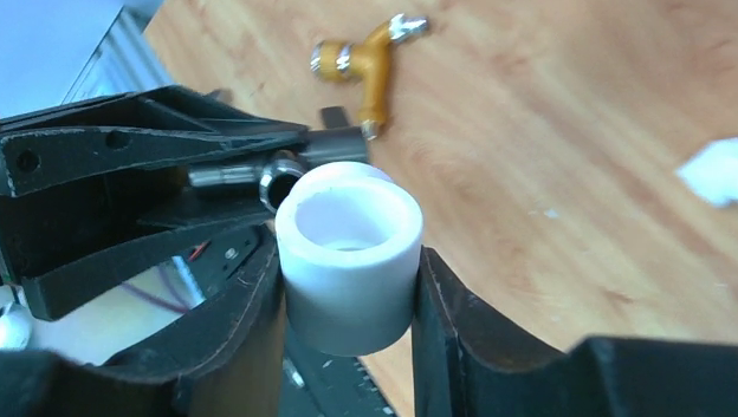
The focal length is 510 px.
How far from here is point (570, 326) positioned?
1.259ft

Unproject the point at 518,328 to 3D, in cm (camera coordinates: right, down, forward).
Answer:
(2.4, 2.0, 8.5)

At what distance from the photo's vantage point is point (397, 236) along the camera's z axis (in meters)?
0.11

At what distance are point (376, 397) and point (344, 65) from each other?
0.984 ft

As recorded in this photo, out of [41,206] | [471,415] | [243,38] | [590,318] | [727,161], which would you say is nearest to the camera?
[471,415]

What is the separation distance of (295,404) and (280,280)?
16.11 inches

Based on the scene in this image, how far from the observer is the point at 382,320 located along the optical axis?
0.397ft

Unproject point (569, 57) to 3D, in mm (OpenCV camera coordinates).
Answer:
(155, -117, 394)

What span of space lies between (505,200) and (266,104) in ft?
0.90

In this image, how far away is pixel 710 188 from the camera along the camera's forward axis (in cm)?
32.3

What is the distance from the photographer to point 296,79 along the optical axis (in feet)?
1.71

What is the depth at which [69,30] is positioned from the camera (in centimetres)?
64.1

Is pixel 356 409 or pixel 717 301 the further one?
pixel 356 409

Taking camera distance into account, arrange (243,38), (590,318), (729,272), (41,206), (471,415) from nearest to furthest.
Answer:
1. (471,415)
2. (41,206)
3. (729,272)
4. (590,318)
5. (243,38)

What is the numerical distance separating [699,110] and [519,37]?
0.14 metres

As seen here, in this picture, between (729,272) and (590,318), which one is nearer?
(729,272)

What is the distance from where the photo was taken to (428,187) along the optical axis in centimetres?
44.4

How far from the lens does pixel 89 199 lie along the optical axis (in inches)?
8.37

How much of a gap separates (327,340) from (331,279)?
0.074 ft

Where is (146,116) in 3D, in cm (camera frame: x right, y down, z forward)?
(-10.3, -4.3, 22.8)

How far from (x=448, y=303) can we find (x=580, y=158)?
0.33m

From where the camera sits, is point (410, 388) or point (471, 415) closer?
point (471, 415)

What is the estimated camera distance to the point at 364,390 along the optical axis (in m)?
0.46
